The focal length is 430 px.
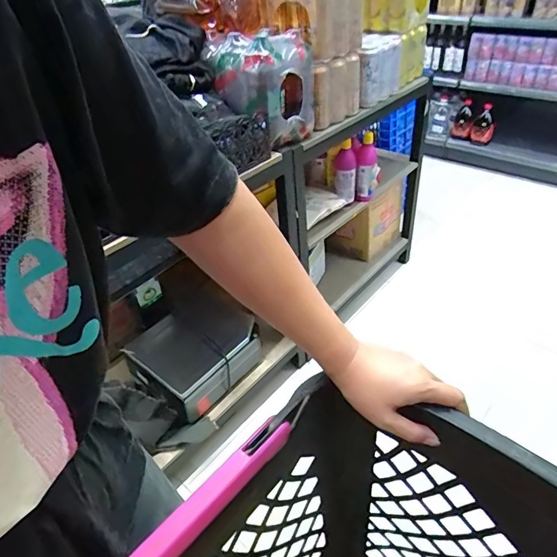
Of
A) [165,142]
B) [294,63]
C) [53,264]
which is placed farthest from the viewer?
[294,63]

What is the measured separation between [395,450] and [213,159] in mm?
380

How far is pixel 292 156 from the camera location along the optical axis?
108.4 cm

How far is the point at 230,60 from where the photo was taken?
3.341ft

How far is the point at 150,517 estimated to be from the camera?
1.754ft

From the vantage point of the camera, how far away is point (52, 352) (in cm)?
29.2

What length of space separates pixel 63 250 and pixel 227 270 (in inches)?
6.63

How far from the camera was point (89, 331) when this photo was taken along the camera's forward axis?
0.297 meters

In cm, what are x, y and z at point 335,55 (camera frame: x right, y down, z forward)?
(14.3, -56.1, 107.5)

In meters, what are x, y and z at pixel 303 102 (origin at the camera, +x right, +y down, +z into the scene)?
(0.062, -0.437, 1.060)

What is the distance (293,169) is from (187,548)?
2.913ft

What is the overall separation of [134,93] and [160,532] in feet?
1.201

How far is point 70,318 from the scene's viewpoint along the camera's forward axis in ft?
0.947

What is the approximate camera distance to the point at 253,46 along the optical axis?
0.965 metres

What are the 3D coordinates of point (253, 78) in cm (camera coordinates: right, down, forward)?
(-5.7, -45.3, 97.3)

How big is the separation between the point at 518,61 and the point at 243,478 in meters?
2.425

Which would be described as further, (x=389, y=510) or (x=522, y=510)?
(x=389, y=510)

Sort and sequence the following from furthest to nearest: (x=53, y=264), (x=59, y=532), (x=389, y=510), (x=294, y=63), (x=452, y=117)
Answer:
(x=452, y=117) → (x=294, y=63) → (x=389, y=510) → (x=59, y=532) → (x=53, y=264)

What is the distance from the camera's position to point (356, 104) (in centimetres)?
119.6

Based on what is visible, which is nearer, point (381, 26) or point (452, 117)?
point (381, 26)

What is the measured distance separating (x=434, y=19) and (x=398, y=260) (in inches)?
53.26

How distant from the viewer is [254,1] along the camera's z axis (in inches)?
39.86

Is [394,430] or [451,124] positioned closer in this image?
[394,430]
